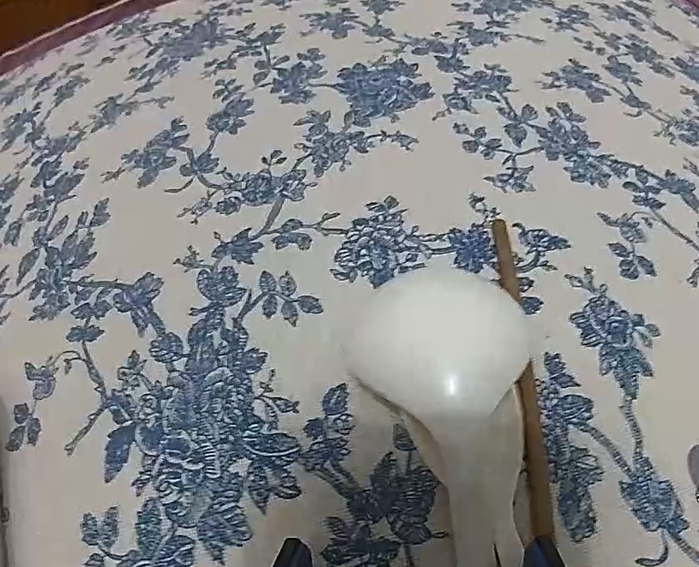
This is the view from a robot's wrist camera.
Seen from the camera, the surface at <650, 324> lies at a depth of 16.1 cm.
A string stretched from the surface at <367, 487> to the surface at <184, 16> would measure 41.6 cm.
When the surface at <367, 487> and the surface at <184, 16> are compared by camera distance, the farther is the surface at <184, 16>.
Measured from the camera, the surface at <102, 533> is 13.2 cm away.
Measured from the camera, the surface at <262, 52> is 31.5 cm away.
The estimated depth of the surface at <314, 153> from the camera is 23.2 cm.
